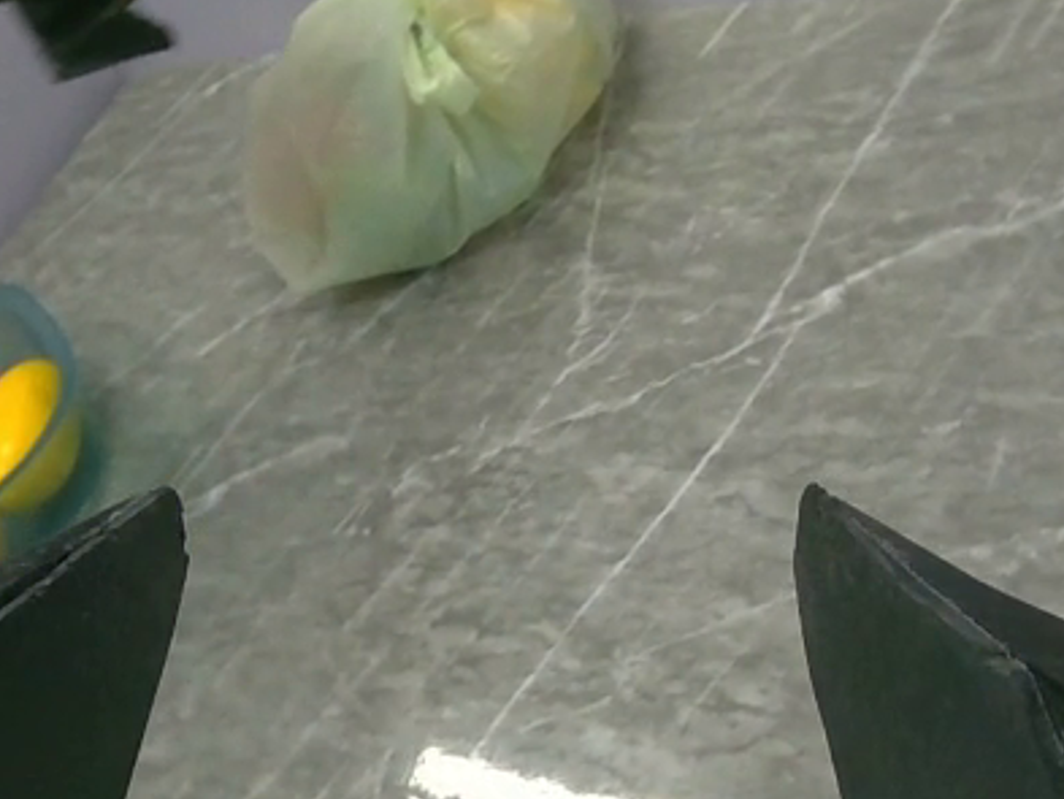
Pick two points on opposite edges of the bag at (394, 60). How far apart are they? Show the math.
True size ≈ 21.6 cm
Endpoints: (279, 55), (609, 71)
Size in pixels = √((609 − 279)² + (71 − 55)²) = 330 px
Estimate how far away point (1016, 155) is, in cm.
58.3
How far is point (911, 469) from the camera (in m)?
0.496
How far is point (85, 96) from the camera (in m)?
1.032
